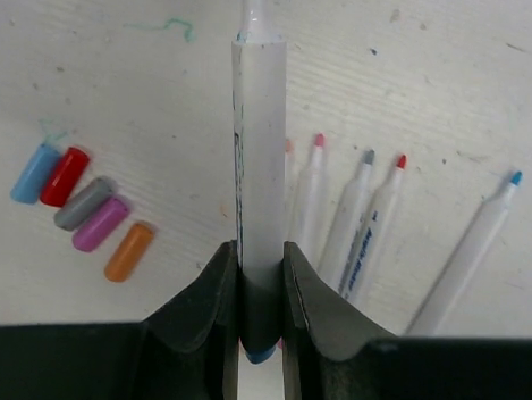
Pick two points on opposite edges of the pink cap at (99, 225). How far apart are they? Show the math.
Actual size ≈ 3.4 cm
Edges: (77, 248), (125, 200)
Apparent size = √((125 − 77)² + (248 − 200)²) = 68 px
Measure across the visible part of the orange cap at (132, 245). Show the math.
Actual size ≈ 3.3 cm
Edges: (110, 280), (147, 225)
Apparent size = √((147 − 110)² + (280 − 225)²) = 66 px
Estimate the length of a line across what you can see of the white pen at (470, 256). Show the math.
Actual size ≈ 1.4 cm
Edges: (456, 248), (480, 263)
Apparent size = √((480 − 456)² + (263 − 248)²) = 28 px
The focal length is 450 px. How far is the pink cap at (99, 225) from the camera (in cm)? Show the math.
Distance from the camera = focal length × actual size ÷ apparent size = 450 × 3.4 ÷ 68 = 22.5 cm
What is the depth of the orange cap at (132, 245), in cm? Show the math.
Distance from the camera = focal length × actual size ÷ apparent size = 450 × 3.3 ÷ 66 = 22.5 cm
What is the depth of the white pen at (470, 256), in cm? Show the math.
Distance from the camera = focal length × actual size ÷ apparent size = 450 × 1.4 ÷ 28 = 22.5 cm
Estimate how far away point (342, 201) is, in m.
0.228
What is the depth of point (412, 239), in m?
0.231
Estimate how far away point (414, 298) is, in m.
0.234
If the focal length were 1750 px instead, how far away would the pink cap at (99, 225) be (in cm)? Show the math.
Distance from the camera = focal length × actual size ÷ apparent size = 1750 × 3.4 ÷ 68 = 87.5 cm
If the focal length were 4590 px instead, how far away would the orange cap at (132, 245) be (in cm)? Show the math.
Distance from the camera = focal length × actual size ÷ apparent size = 4590 × 3.3 ÷ 66 = 229.5 cm
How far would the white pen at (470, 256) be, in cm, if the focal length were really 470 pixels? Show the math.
Distance from the camera = focal length × actual size ÷ apparent size = 470 × 1.4 ÷ 28 = 23.5 cm
